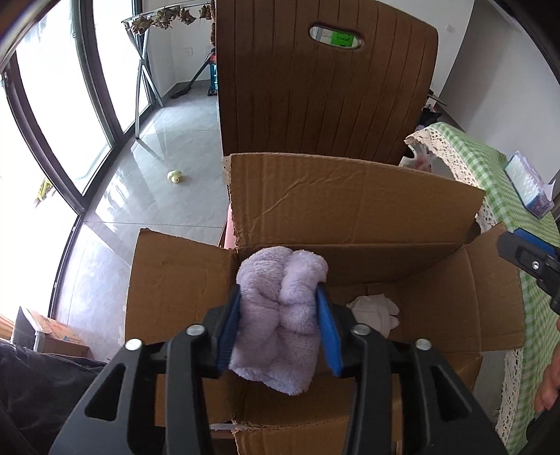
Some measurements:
Operator: What's the depth of the fluffy purple towel at (x=280, y=315) in this frame, in mm? Just the number.
Robot: 108
Operator: The spot at (x=275, y=393) is how far from the camera, in mm? Just the number.
Robot: 216
Operator: Not the pixel distance, the real one: how far is the open cardboard box at (x=354, y=210) from the crumpled white cloth at (x=376, y=312), in mm? Just the number.
Robot: 232
Operator: From where this photo was taken, how far away is the crumpled white cloth at (x=376, y=312), in mm? Just the number.
Robot: 323
Operator: Distance from the fluffy purple towel at (x=280, y=315) to the spot at (x=275, y=393), in mm? Just the number.
Robot: 188
